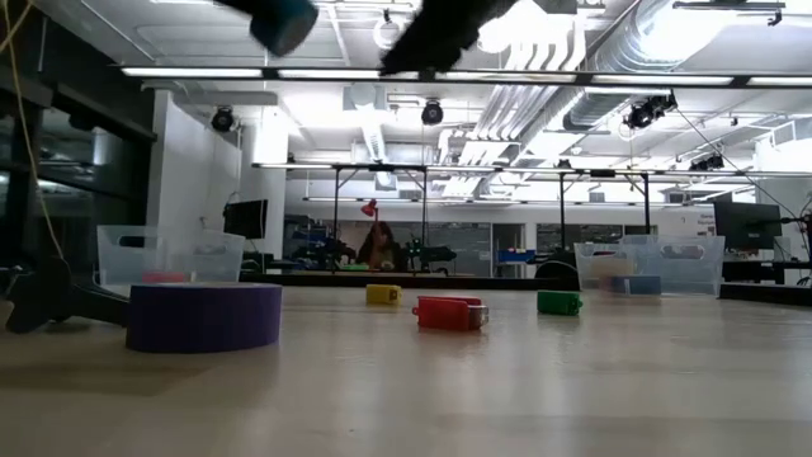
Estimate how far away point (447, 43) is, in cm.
35.9
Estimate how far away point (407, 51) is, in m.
0.364
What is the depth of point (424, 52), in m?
0.363
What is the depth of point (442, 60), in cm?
41.8
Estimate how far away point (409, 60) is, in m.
0.366
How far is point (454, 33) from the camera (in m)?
0.357
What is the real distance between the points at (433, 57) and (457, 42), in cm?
5.6
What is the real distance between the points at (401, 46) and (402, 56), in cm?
0.8
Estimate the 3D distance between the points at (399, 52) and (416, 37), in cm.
2.0
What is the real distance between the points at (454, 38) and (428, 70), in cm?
6.5
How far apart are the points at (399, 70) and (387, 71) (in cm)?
1.1
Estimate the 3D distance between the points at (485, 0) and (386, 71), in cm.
10.9
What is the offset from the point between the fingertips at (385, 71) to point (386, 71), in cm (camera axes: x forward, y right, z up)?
1.6, 0.0, 0.6
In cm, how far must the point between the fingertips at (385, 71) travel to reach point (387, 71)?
1.8
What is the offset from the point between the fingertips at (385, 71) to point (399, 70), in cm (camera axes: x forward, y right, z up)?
1.8, 1.3, 0.8
